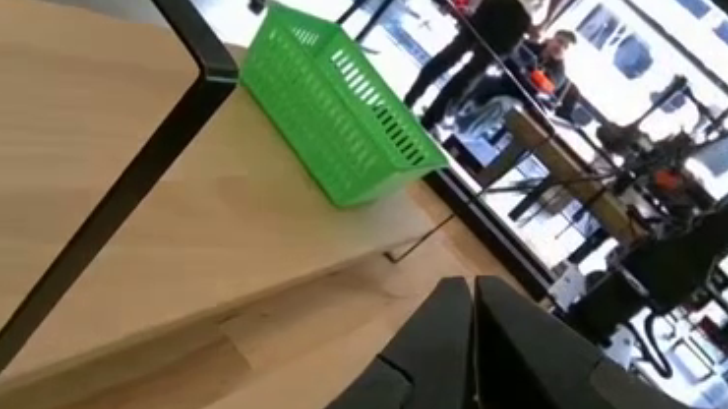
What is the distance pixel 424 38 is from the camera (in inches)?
140.75

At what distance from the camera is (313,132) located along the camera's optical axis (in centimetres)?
44.2

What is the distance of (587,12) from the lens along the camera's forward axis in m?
3.272

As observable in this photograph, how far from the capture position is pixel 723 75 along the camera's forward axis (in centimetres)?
313.1

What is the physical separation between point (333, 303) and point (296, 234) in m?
0.082

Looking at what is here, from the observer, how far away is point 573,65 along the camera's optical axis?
3304mm

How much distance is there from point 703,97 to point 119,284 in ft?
11.284

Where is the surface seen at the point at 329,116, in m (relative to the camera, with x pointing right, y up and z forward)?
(-0.023, 0.060, 0.437)

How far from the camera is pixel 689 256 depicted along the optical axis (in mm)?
648

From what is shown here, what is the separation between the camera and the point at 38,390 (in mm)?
261

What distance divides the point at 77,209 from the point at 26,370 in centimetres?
7.9

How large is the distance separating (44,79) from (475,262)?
1.627ft

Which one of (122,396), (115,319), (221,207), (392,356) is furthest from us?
(221,207)

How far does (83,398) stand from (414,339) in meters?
0.234

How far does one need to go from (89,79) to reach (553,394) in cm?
32.8

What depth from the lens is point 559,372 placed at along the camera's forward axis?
70mm

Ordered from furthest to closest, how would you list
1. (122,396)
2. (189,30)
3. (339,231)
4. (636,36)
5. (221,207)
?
(636,36)
(339,231)
(221,207)
(122,396)
(189,30)

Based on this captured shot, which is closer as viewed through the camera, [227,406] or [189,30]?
[189,30]

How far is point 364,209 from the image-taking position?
19.14 inches

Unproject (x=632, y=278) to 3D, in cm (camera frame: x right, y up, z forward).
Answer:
(29.9, -8.2, 68.8)

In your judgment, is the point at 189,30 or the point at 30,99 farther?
the point at 30,99

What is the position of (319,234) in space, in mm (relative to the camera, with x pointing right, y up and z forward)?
(-27, -19, 409)

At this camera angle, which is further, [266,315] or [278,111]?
[278,111]
